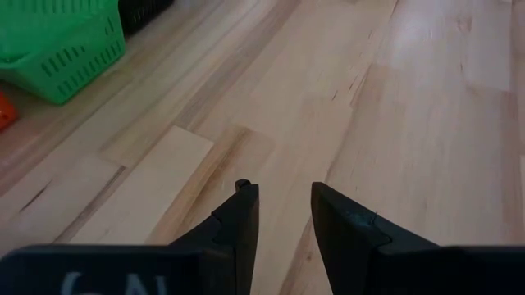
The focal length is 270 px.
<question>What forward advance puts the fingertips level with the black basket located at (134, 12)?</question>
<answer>That'd be 0.227 metres.</answer>
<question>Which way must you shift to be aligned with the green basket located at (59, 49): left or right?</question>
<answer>left</answer>
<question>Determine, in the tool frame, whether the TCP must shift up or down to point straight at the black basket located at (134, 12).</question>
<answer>To aim directly at the black basket located at (134, 12), the end effector must shift, in its own frame, up.</answer>
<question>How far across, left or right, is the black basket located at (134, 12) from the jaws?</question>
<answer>Estimate: 0.154 metres left.</answer>
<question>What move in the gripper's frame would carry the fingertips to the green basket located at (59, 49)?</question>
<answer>You'd move 0.181 metres left, 0.060 metres up and 0.138 metres forward.</answer>
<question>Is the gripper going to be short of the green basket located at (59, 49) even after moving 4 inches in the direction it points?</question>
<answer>Yes</answer>
